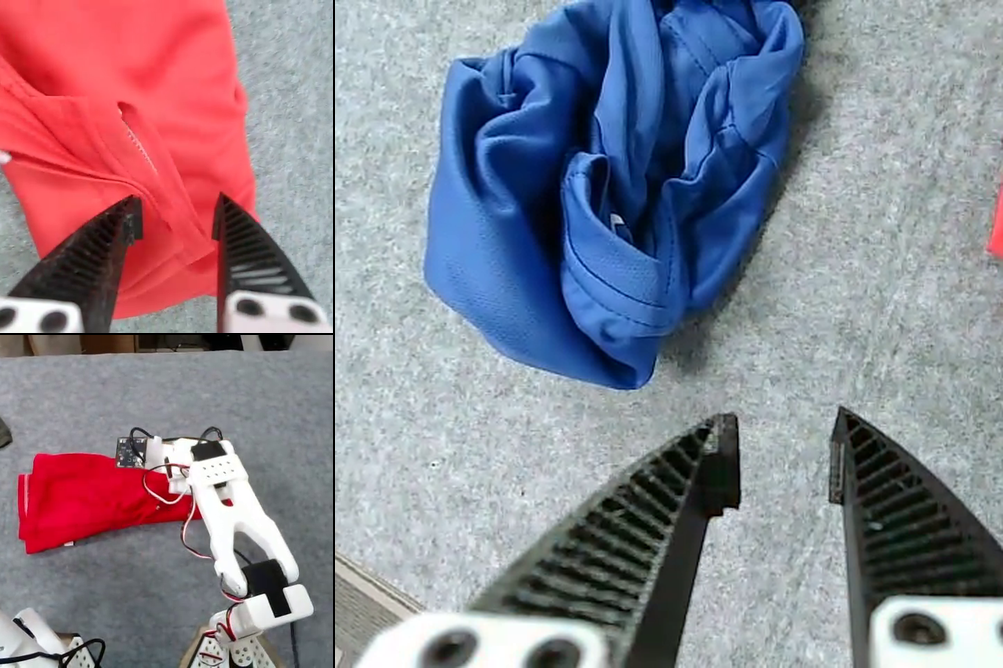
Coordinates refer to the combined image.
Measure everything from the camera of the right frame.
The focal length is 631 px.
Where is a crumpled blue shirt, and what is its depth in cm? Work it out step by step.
Pixel: (608, 182)
Edges: (439, 146), (766, 207)
Span in the image = sqrt((766 - 439)^2 + (207 - 146)^2) = 333 px
Real span ≈ 12.2 cm
Distance from the camera = focal length * real span / span in the image = 631 * 12.2 / 333 = 23.1 cm
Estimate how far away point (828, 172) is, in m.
0.27
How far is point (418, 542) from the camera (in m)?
0.33
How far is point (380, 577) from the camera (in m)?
0.34
